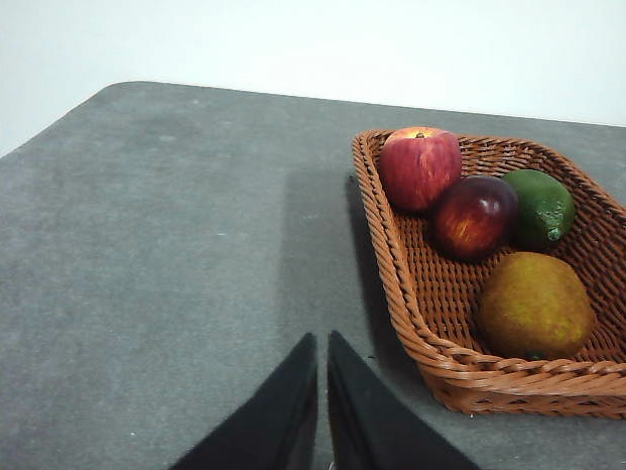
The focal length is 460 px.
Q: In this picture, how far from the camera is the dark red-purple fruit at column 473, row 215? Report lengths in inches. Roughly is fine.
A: 13 in.
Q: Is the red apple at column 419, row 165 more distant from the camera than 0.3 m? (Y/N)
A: Y.
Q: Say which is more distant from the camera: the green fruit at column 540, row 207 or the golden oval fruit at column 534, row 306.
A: The green fruit.
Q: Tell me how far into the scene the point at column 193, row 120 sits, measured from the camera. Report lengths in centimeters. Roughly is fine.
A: 58 cm.
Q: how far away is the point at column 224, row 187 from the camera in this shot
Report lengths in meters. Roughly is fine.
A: 0.44 m.
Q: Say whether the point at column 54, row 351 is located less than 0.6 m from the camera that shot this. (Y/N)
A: Y.
